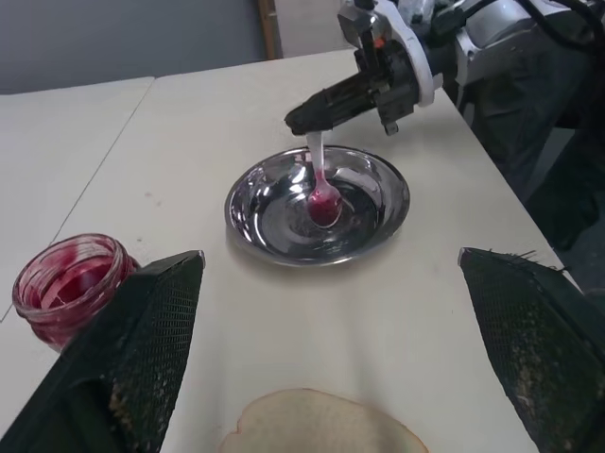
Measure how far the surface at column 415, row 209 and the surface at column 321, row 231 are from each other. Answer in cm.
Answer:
approx 7.6 cm
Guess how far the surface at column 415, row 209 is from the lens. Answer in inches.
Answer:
I'd estimate 11.5 in.
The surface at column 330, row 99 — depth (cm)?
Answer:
Close to 30.3 cm.
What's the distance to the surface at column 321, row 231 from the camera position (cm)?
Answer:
About 28.8 cm.
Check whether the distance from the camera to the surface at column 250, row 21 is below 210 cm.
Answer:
Yes
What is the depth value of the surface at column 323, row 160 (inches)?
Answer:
The camera is 12.5 in from the surface at column 323, row 160.
